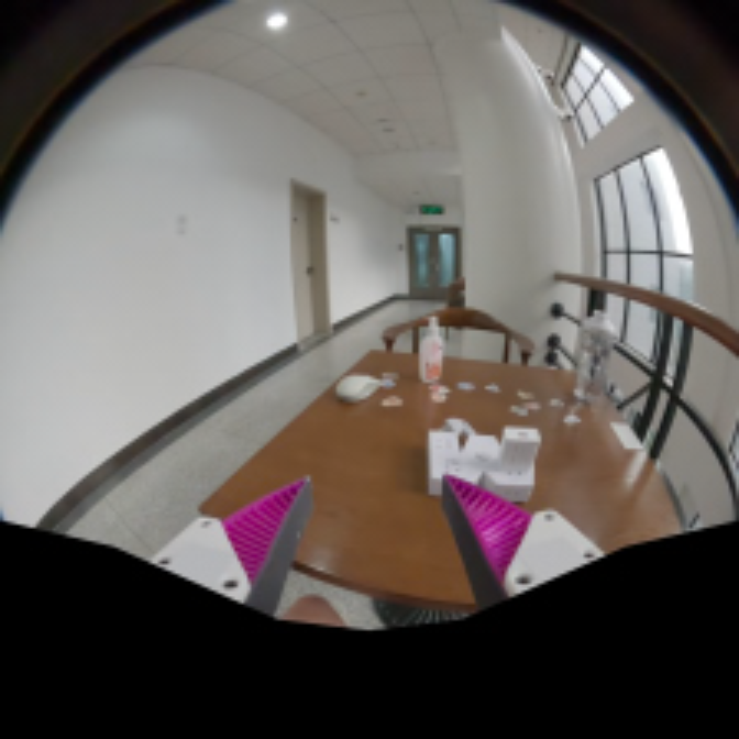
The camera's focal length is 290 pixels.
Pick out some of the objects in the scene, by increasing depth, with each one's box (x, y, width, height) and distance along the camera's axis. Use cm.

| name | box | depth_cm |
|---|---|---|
| white box | [478, 465, 56, 36] | 30.0 |
| white box | [498, 426, 43, 46] | 30.7 |
| white box | [426, 432, 33, 63] | 38.3 |
| clear plastic bottle | [574, 310, 43, 92] | 45.9 |
| white computer mouse | [337, 376, 42, 26] | 58.2 |
| pink lotion bottle | [419, 317, 23, 66] | 64.0 |
| wooden chair | [383, 307, 151, 59] | 128.5 |

